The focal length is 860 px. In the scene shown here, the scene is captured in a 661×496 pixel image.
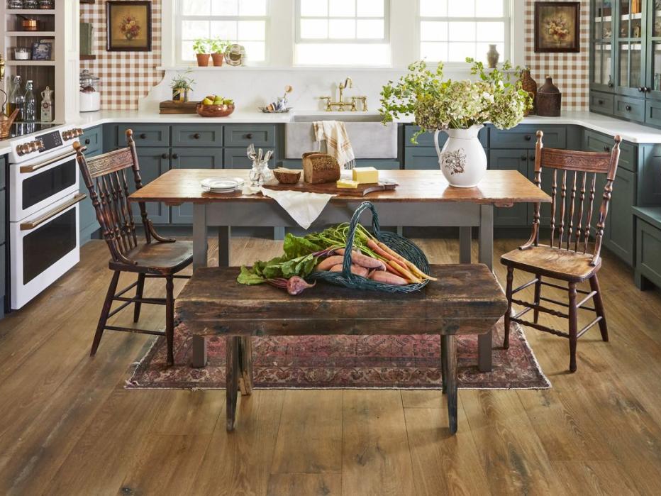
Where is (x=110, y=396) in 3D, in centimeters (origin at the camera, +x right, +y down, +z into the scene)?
(-85, 58, 335)

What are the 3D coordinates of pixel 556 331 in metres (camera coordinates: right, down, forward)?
(0.97, 0.36, 3.68)

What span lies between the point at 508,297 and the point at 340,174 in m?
0.96

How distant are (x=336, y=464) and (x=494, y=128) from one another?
4053 mm

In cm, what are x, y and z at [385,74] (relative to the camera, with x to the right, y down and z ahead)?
(45, -141, 694)

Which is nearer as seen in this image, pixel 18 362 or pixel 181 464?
pixel 181 464

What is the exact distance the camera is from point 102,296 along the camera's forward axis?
4810 mm

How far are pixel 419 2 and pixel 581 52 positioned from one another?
4.59ft

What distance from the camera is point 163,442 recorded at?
2925 millimetres

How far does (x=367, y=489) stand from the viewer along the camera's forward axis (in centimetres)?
259

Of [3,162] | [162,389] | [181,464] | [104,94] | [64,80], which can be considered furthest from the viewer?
[104,94]

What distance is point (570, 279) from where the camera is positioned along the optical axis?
3.58 m

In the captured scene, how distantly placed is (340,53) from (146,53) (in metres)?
1.59

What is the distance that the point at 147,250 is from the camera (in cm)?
393

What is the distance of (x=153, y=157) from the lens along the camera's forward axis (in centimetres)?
637

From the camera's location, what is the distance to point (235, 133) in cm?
633

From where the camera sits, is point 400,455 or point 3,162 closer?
point 400,455

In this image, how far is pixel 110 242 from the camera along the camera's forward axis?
3.68m

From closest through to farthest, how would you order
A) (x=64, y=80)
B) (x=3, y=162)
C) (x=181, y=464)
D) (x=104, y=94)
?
(x=181, y=464) < (x=3, y=162) < (x=64, y=80) < (x=104, y=94)

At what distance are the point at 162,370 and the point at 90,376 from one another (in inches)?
11.6

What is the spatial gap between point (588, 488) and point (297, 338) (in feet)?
5.83

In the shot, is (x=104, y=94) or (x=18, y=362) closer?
(x=18, y=362)

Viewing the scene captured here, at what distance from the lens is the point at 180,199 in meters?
3.44
